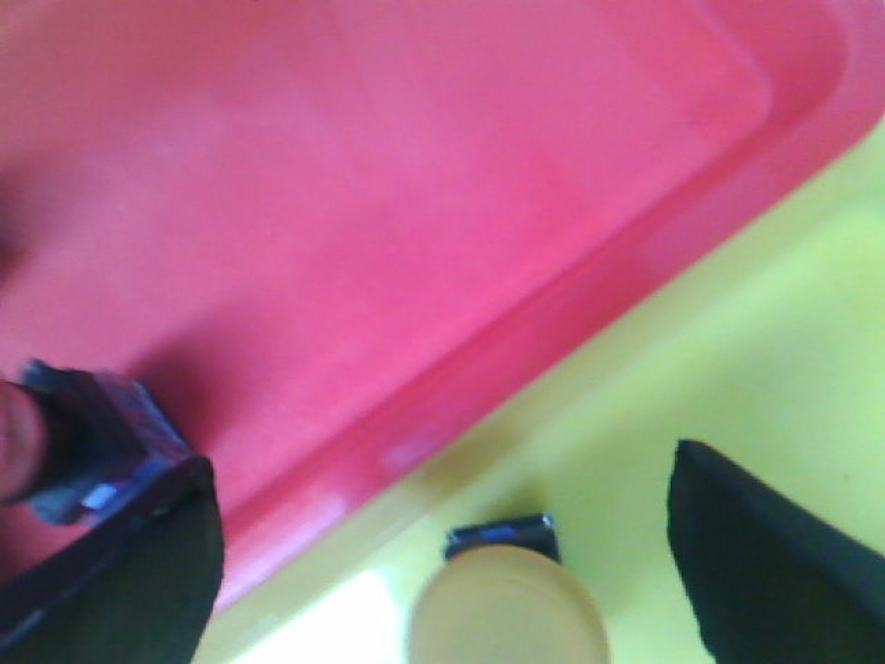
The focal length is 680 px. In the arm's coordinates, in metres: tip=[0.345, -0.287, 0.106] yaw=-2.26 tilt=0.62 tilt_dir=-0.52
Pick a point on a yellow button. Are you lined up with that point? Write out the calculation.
Yellow button: at (508, 606)
Where the gripper would land if lowered straight down: (491, 498)
Gap right in the picture ≈ 0.007 m
Gap up in the picture ≈ -0.019 m
Picture right, in the arm's axes = (cos(yaw), sin(yaw)) = (cos(-2.26), sin(-2.26)) = (-0.636, -0.772)
Picture up, in the arm's axes = (-sin(yaw), cos(yaw)) = (0.772, -0.636)
Move = gap right × picture right + gap up × picture up = 0.007 × (-0.636, -0.772) + (-0.019) × (0.772, -0.636) = (-0.019, 0.007) m
New position = tip + move = (0.345, -0.287) + (-0.019, 0.007) = (0.326, -0.280) m
Length of the move = √((-0.019)² + 0.007²) = 0.02025 m
Lined up (within 0.02 m)? 0.02025 ≥ 0.02, so no
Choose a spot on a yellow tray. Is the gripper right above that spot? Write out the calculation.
Yellow tray: at (775, 347)
Where the gripper would land if lowered straight down: (491, 498)
Gap right in the picture ≈ 0.084 m
Gap up in the picture ≈ 0.042 m
Picture right, in the arm's axes = (cos(yaw), sin(yaw)) = (cos(-2.26), sin(-2.26)) = (-0.636, -0.772)
Picture up, in the arm's axes = (-sin(yaw), cos(yaw)) = (0.772, -0.636)
Move = gap right × picture right + gap up × picture up = 0.084 × (-0.636, -0.772) + 0.042 × (0.772, -0.636) = (-0.021, -0.092) m
New position = tip + move = (0.345, -0.287) + (-0.021, -0.092) = (0.324, -0.379) m
Length of the move = √((-0.021)² + (-0.092)²) = 0.094 m
Lined up (within 0.02 m)? 0.094 ≥ 0.02, so no
